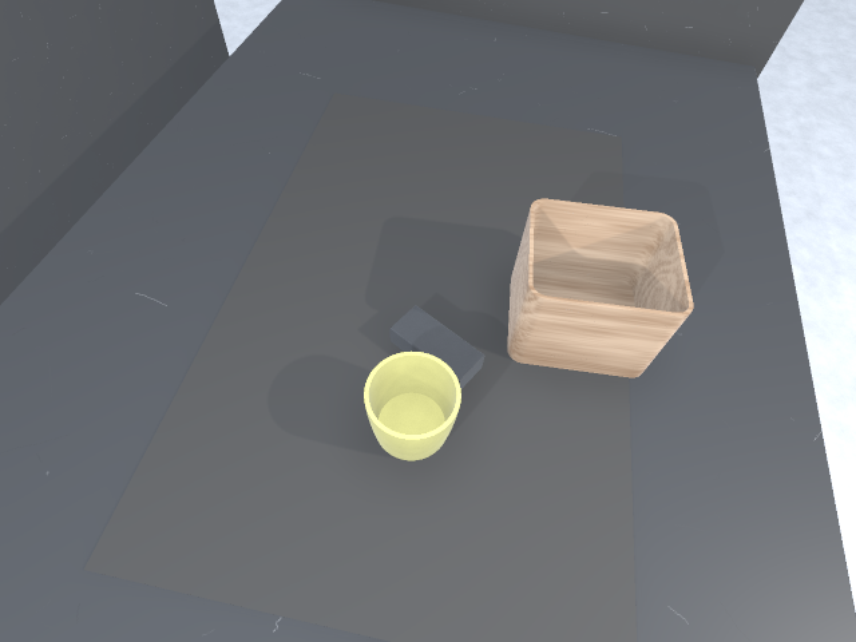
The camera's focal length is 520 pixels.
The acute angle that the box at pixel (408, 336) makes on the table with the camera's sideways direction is 41°.
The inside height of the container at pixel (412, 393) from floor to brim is 49 mm.
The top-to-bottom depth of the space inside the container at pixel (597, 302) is 82 mm.
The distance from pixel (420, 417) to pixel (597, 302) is 149 mm.
